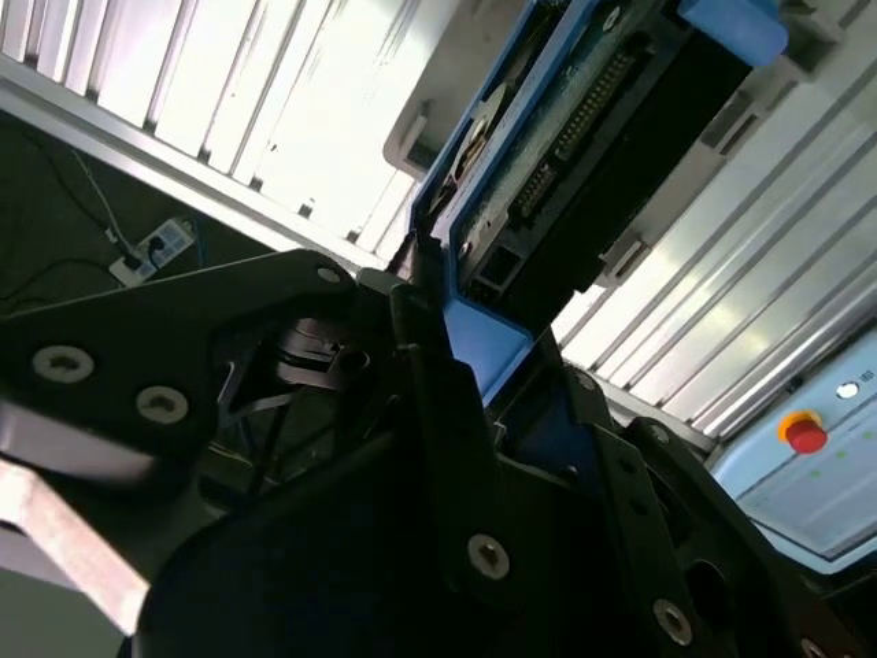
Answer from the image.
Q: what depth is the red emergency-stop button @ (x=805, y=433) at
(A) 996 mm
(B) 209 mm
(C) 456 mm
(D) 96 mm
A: C
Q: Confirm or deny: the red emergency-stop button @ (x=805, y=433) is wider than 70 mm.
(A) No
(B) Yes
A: A
